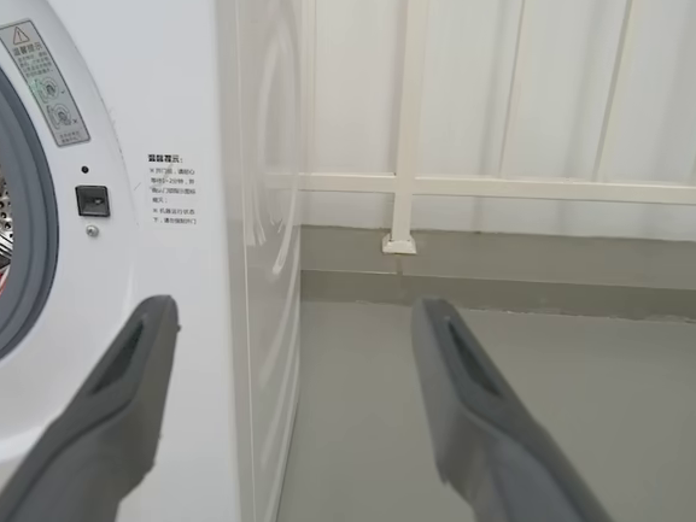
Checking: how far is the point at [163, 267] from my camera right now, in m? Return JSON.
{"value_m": 0.39}
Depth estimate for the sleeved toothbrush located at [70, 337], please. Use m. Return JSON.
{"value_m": null}
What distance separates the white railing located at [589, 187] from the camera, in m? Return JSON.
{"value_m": 1.33}
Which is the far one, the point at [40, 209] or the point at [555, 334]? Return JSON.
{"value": "point at [555, 334]"}
